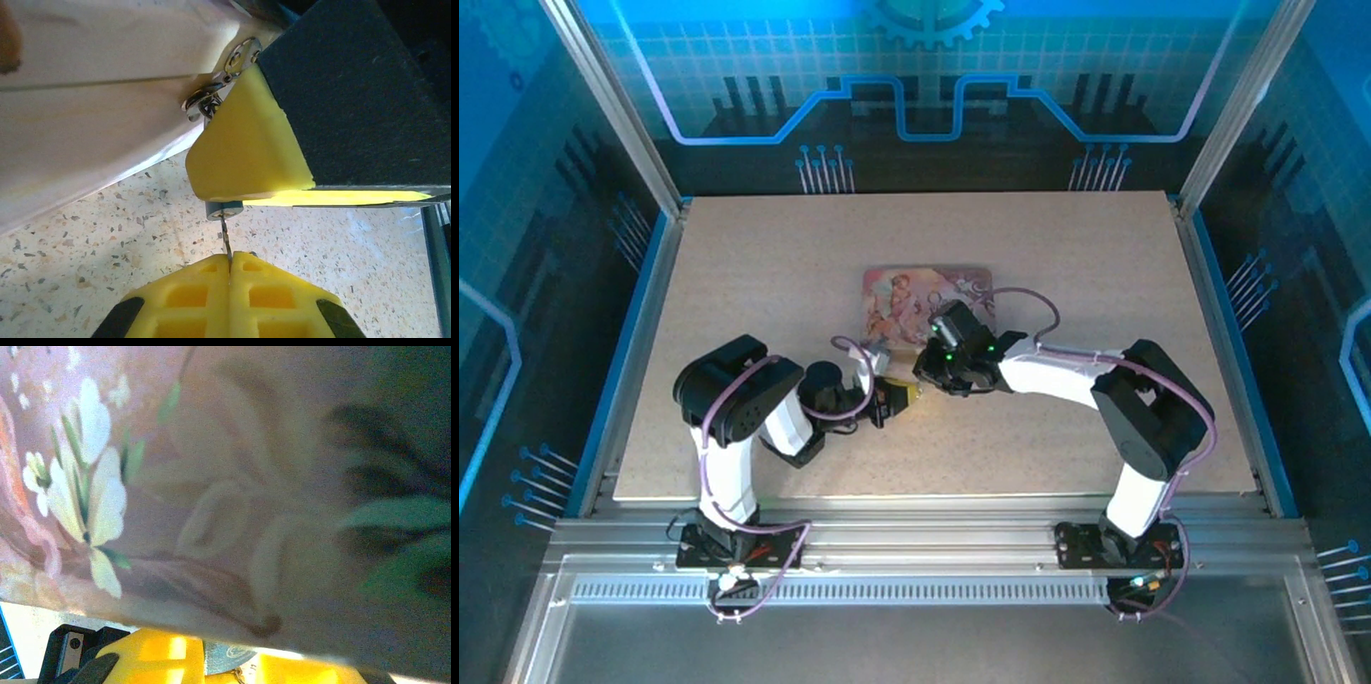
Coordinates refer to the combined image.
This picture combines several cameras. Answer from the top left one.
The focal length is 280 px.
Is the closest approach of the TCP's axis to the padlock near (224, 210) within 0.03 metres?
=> yes
